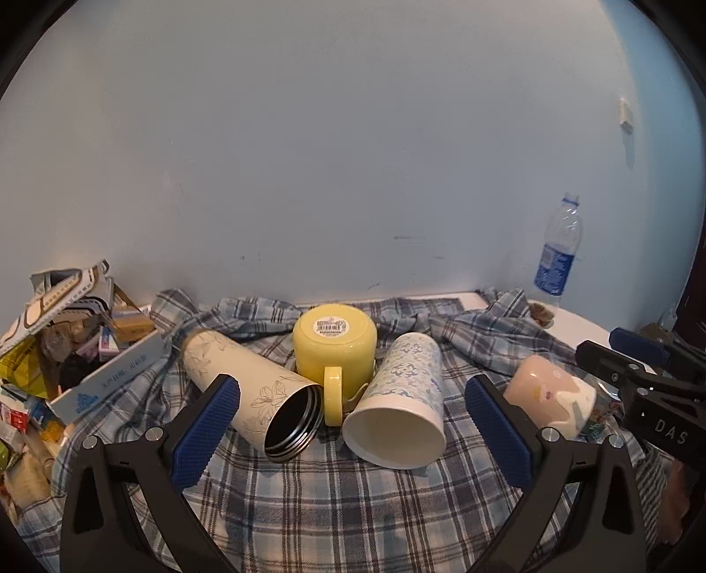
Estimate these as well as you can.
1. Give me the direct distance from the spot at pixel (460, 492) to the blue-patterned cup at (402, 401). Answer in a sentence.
Going straight from the spot at pixel (460, 492) to the blue-patterned cup at (402, 401) covers 11.9 centimetres.
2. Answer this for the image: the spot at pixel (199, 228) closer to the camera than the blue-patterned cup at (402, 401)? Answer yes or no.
no
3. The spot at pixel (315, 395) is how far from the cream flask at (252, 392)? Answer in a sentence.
The 3D distance between the cream flask at (252, 392) and the spot at pixel (315, 395) comes to 6.9 centimetres.
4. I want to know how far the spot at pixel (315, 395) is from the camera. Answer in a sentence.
The spot at pixel (315, 395) is at a depth of 24.9 centimetres.
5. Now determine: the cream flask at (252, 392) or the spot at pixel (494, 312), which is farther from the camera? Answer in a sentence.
Between the cream flask at (252, 392) and the spot at pixel (494, 312), the object deeper in the scene is the spot at pixel (494, 312).
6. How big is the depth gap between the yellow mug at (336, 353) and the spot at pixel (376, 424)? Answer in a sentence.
The depth gap between the spot at pixel (376, 424) and the farther yellow mug at (336, 353) is 3.7 centimetres.
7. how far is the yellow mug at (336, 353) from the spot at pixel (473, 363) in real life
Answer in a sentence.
The 3D distance between the spot at pixel (473, 363) and the yellow mug at (336, 353) comes to 20.7 centimetres.
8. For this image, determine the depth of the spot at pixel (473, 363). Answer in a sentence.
The distance between the lens and the spot at pixel (473, 363) is 33.4 centimetres.
